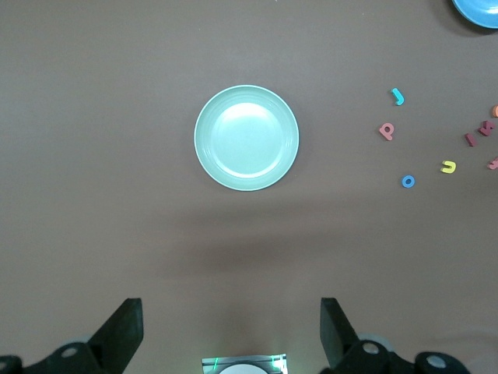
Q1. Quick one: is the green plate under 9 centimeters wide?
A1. no

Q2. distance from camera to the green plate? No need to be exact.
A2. That's 58 centimeters.

